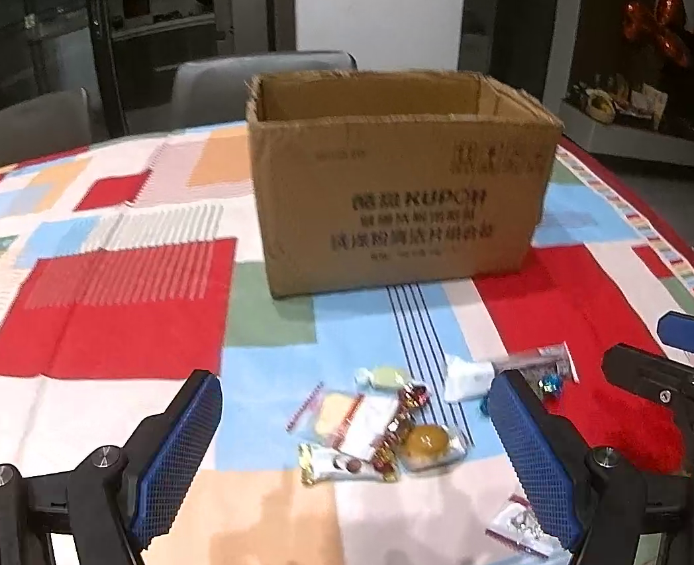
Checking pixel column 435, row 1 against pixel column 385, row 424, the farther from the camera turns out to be pixel column 435, row 1.
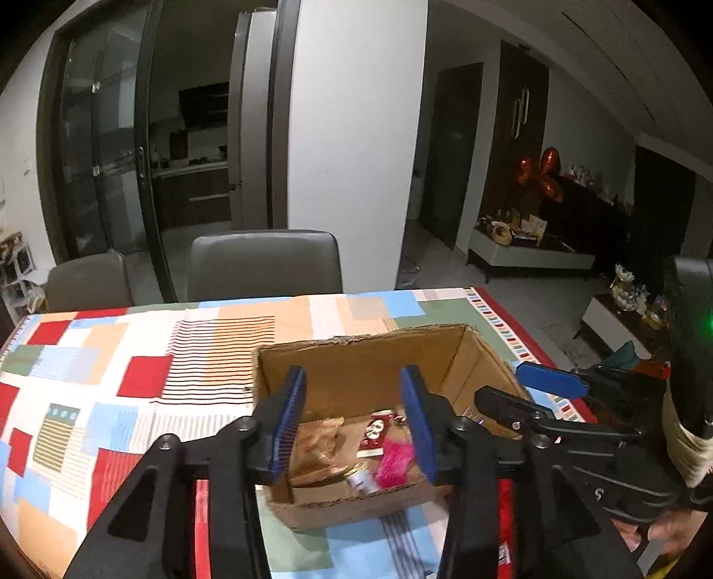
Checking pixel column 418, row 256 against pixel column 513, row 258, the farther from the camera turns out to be pixel column 418, row 256.
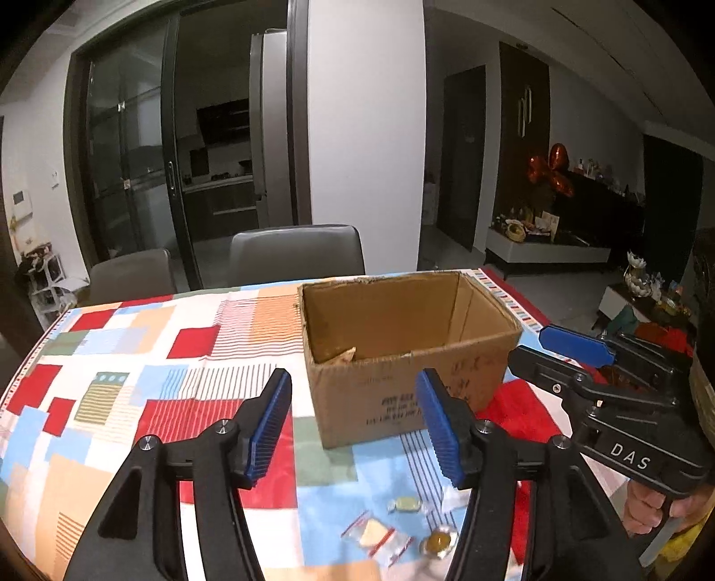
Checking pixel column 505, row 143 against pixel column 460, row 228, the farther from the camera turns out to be pixel column 460, row 228.
